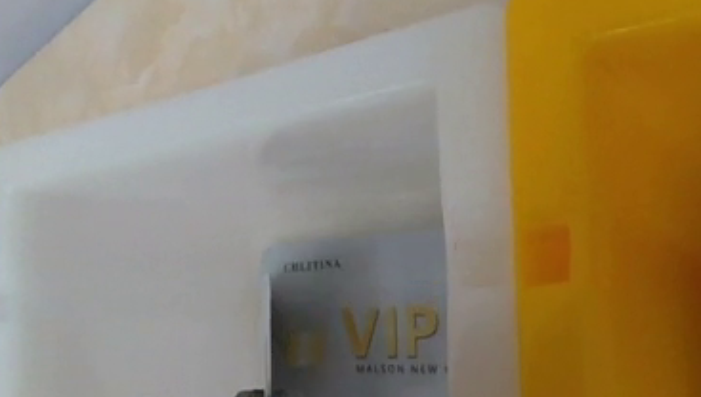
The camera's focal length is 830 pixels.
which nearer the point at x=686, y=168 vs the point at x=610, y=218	the point at x=610, y=218
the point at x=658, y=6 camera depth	103 millimetres
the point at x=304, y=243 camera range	218 millimetres
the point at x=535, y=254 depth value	109 millimetres
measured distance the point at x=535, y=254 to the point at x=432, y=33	38 millimetres
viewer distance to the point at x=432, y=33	126 millimetres
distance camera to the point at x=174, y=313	201 millimetres
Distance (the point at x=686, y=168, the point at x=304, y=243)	108 millimetres
